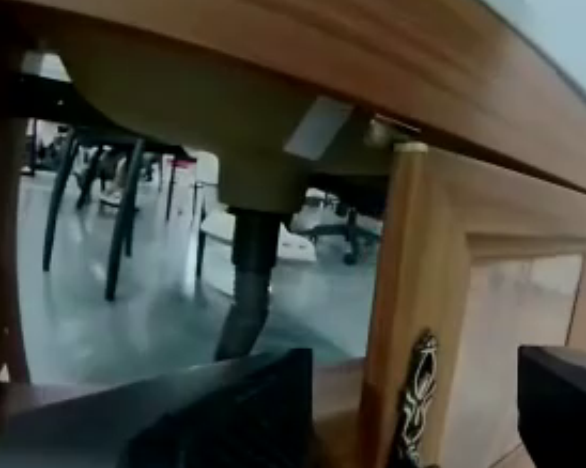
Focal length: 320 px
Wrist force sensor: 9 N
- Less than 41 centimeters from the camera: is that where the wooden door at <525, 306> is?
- yep
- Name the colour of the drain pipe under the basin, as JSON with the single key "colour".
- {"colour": "black"}
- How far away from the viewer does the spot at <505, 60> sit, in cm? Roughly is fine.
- approximately 13 centimeters
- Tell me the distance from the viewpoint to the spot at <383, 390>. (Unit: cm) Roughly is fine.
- approximately 14 centimeters
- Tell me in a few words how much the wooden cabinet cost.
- Can't tell from the photo.
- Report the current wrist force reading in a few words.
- 9 N
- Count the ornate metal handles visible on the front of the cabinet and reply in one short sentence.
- There is one ornate metal handle.
